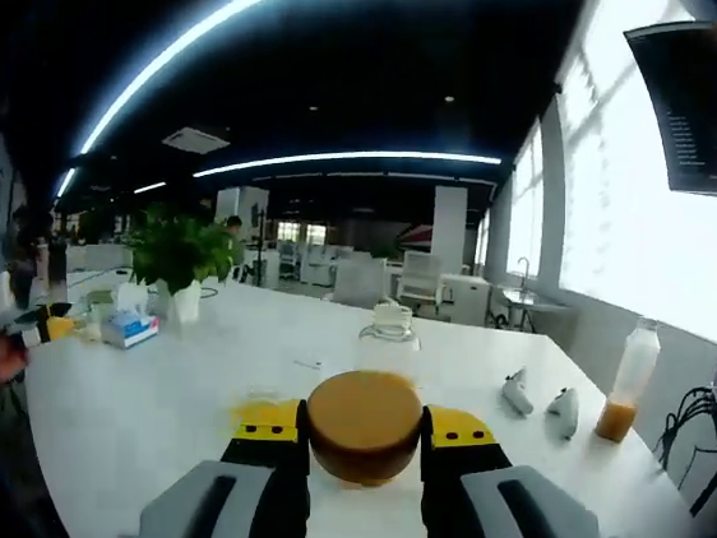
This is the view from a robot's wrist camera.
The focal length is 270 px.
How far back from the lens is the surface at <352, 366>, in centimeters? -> 57.2 cm
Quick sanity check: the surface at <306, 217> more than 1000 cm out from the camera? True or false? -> false
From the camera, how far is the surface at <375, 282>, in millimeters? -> 2722 mm
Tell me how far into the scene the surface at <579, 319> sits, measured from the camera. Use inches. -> 48.0 in
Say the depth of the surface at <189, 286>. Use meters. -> 0.641 m
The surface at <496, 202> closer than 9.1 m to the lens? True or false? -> true
